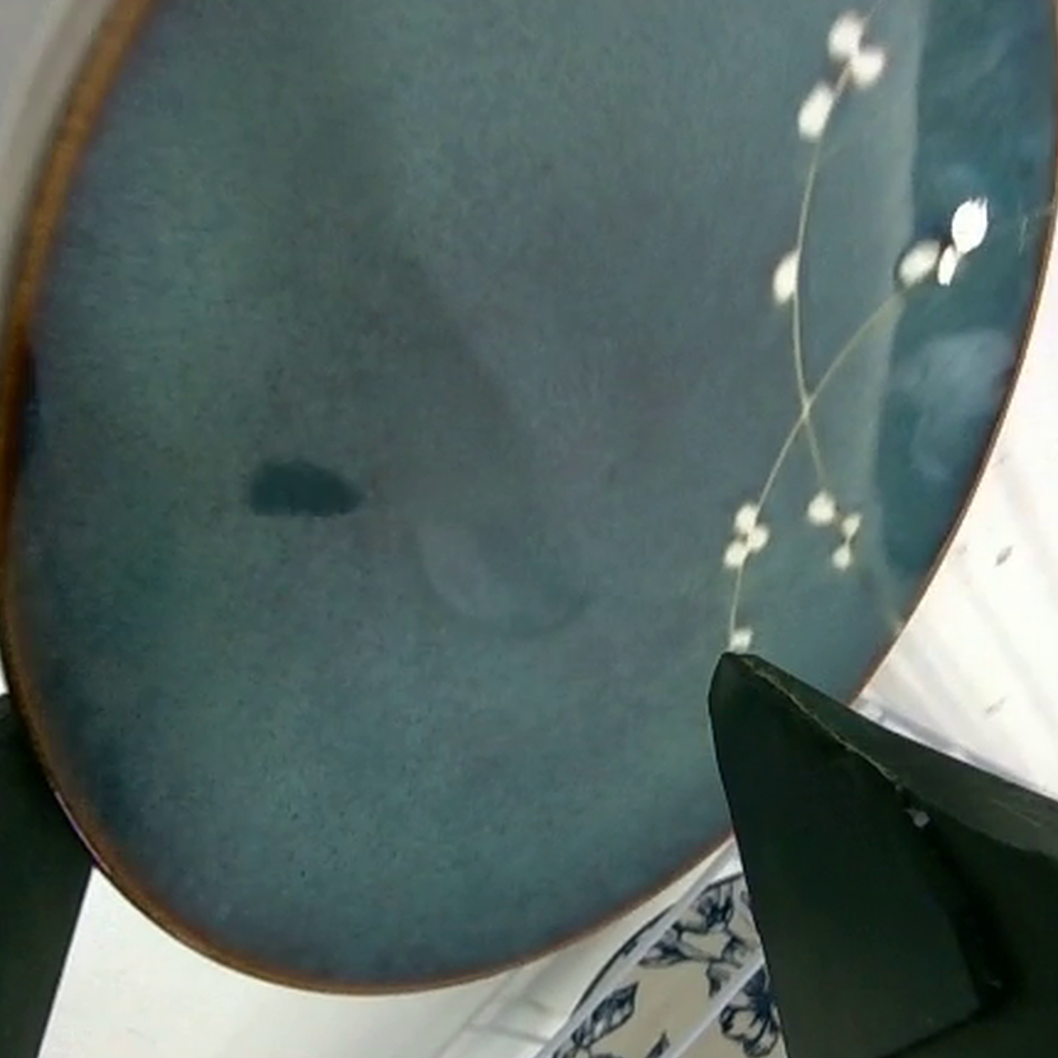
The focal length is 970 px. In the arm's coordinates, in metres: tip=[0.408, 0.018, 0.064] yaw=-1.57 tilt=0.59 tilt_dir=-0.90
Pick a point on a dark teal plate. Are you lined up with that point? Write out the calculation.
Dark teal plate: at (399, 766)
Going straight down, the gripper lands at: (286, 519)
Gap right in the image ~ -0.001 m
Gap up in the image ~ -0.022 m
Image right, in the arm's axes = (cos(yaw), sin(yaw)) = (cos(-1.57), sin(-1.57)) = (0.001, -1.000)
Image up, in the arm's axes = (-sin(yaw), cos(yaw)) = (1.000, 0.001)
Move = gap right * image right + gap up * image up = -0.001 * (0.001, -1.000) + (-0.022) * (1.000, 0.001) = (-0.022, 0.001) m
Goal = tip + move = (0.408, 0.018) + (-0.022, 0.001) = (0.386, 0.019) m
Length of the move = sqrt((-0.022)**2 + 0.001**2) = 0.022 m
Lined up (within 0.02 m)? 0.022 >= 0.02, so no
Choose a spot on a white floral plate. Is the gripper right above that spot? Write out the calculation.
White floral plate: at (650, 1012)
Going straight down, the gripper lands at: (286, 519)
Gap right in the image ~ 0.095 m
Gap up in the image ~ -0.190 m
Image right, in the arm's axes = (cos(yaw), sin(yaw)) = (cos(-1.57), sin(-1.57)) = (0.001, -1.000)
Image up, in the arm's axes = (-sin(yaw), cos(yaw)) = (1.000, 0.001)
Move = gap right * image right + gap up * image up = 0.095 * (0.001, -1.000) + (-0.190) * (1.000, 0.001) = (-0.190, -0.095) m
Goal = tip + move = (0.408, 0.018) + (-0.190, -0.095) = (0.218, -0.077) m
Length of the move = sqrt((-0.190)**2 + (-0.095)**2) = 0.212 m
Lined up (within 0.02 m)? 0.212 >= 0.02, so no
